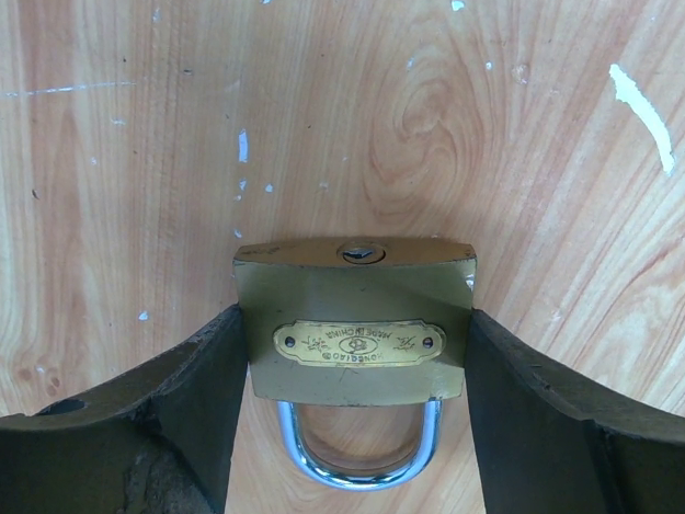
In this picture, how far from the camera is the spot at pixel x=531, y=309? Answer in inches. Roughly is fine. It's 6 inches away.
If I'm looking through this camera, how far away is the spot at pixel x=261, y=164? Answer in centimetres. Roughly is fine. Depth: 13 centimetres.
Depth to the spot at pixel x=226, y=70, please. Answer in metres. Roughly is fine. Its depth is about 0.12 metres.
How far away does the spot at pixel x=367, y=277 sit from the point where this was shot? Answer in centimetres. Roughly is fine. 13 centimetres, roughly.
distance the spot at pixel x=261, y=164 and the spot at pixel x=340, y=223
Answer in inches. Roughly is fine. About 1 inch.
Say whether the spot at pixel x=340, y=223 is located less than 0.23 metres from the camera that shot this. Yep
